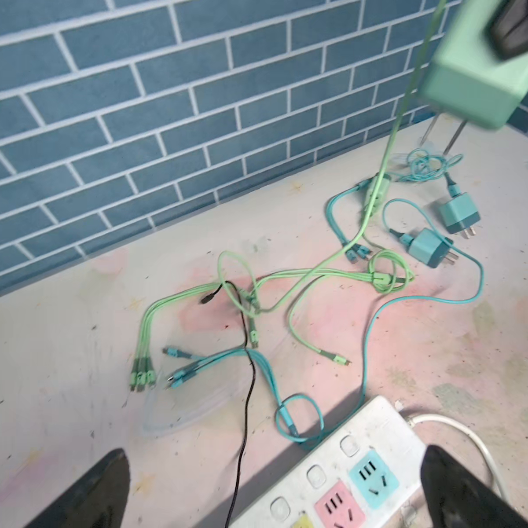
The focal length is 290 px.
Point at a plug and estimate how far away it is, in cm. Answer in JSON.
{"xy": [429, 248], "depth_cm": 41.8}
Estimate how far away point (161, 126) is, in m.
0.42
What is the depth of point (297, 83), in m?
0.47
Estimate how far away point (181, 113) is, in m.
0.42
